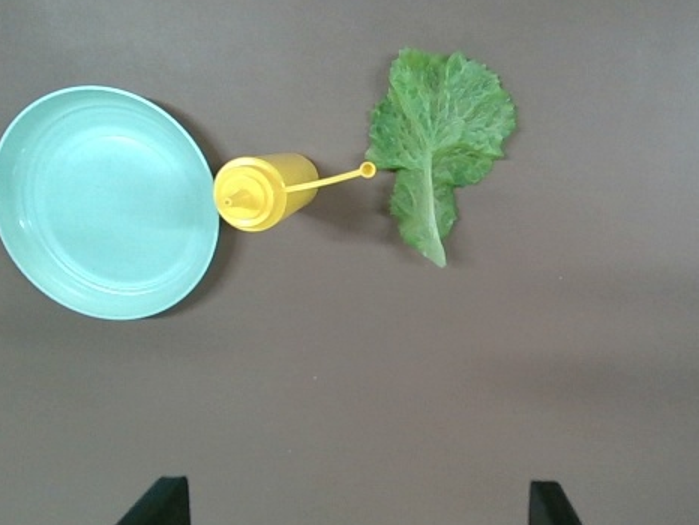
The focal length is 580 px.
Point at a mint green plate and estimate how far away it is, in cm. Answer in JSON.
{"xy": [101, 189], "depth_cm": 50.7}
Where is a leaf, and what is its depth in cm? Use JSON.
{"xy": [444, 122], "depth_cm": 47.0}
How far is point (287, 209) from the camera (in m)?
0.384
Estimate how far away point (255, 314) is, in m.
0.535
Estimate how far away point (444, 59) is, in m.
0.473
